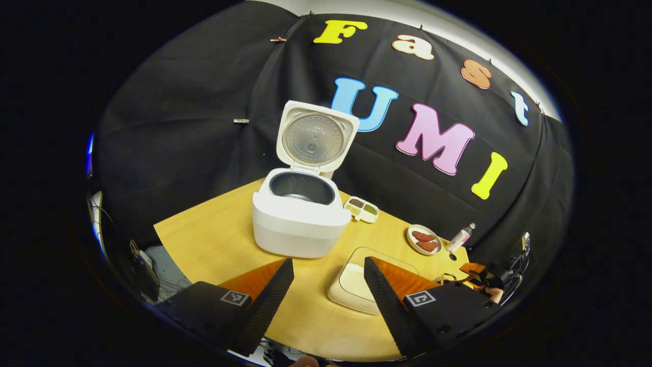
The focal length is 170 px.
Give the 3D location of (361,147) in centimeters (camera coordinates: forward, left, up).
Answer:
(79.5, -18.0, 22.9)

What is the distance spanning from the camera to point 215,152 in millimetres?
802

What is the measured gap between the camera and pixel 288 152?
534 millimetres

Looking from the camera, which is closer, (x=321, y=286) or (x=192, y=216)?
(x=321, y=286)

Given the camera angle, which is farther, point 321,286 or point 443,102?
point 443,102

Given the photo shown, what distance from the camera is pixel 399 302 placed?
0.220 feet

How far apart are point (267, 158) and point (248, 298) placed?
3.400 feet

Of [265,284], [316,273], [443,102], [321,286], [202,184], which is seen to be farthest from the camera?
[202,184]

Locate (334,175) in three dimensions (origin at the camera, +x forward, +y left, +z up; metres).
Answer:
(0.907, -0.043, 0.076)

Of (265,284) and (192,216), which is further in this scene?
(192,216)

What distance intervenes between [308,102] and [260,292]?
947mm

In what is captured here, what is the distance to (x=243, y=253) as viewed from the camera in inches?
14.74

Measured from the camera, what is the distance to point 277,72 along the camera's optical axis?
29.20 inches

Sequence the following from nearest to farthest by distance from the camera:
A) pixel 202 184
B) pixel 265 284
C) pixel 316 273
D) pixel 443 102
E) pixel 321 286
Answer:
pixel 265 284
pixel 321 286
pixel 316 273
pixel 443 102
pixel 202 184

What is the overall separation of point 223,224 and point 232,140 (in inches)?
27.40

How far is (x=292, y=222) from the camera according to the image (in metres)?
0.316

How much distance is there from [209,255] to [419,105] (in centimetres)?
104.2

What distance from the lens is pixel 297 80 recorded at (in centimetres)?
74.0

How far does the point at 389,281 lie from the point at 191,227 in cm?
54.7

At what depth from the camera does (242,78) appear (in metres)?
0.649

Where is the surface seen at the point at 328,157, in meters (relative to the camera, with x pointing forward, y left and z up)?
(0.553, -0.007, 0.117)

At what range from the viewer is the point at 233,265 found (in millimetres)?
326

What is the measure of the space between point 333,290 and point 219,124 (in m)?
1.019
